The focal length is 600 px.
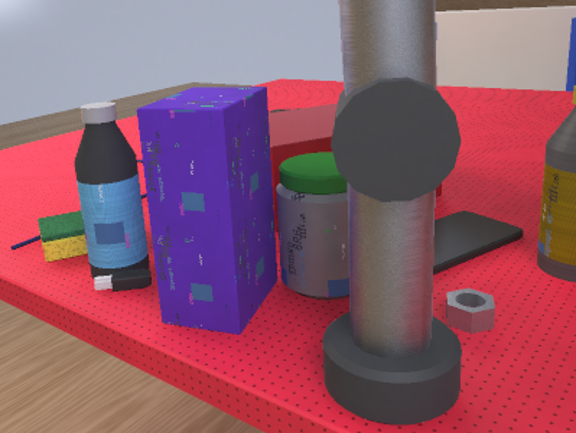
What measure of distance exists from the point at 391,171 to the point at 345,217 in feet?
0.529

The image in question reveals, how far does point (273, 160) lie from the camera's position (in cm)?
60.5

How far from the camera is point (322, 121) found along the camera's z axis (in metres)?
0.694

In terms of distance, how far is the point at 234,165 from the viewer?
41.8cm

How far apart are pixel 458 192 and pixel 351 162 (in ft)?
1.474

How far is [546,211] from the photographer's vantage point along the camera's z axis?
51.5 centimetres

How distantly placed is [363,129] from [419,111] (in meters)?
0.028

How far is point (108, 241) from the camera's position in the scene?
1.719 feet

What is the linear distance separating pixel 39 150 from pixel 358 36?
863mm

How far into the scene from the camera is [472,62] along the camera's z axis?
5.826 feet

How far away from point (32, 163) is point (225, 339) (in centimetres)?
64.1

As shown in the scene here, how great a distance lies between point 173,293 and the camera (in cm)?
45.7

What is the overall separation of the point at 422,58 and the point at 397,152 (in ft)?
0.160

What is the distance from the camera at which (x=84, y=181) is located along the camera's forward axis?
19.97 inches

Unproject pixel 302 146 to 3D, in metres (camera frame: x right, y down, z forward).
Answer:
(0.015, -0.072, 0.615)

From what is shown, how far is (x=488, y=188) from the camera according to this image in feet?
2.415

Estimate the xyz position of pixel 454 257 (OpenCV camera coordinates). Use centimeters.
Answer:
(14.5, 3.5, 54.4)

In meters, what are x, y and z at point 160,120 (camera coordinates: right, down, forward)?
(-0.088, -0.066, 0.408)
